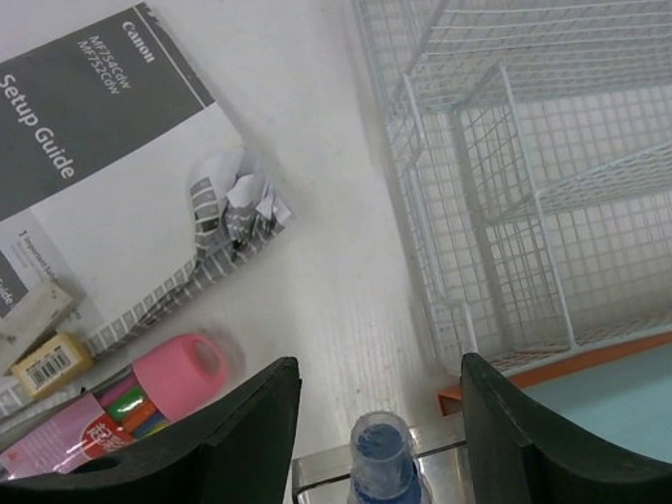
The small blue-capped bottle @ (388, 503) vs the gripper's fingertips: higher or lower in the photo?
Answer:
lower
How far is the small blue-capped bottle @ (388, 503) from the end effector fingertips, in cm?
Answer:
4.9 cm
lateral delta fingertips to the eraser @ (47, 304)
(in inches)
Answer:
left by 7.4 in
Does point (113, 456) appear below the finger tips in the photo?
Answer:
yes
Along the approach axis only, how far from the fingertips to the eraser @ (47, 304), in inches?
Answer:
3.9 in
